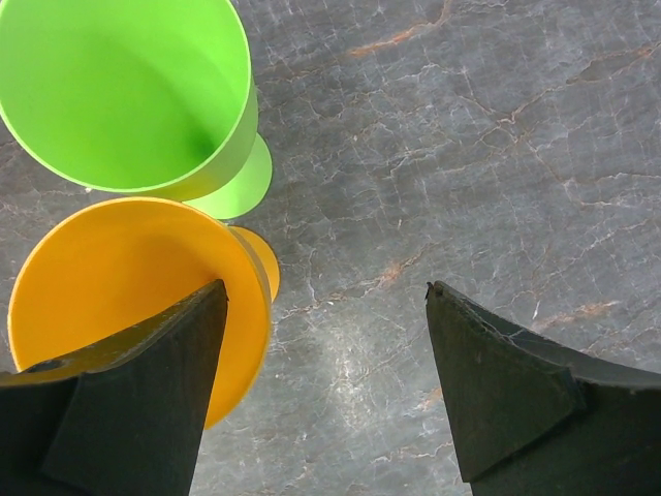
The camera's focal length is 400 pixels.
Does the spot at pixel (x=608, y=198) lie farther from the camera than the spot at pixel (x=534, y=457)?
Yes
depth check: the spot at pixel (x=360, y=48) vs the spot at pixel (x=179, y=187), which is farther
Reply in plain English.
The spot at pixel (x=360, y=48) is more distant.
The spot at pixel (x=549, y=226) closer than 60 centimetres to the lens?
Yes
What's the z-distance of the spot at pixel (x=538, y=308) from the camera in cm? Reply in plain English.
I'd say 31.4 centimetres.
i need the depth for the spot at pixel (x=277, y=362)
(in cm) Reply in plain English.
I'd say 29.8 centimetres.
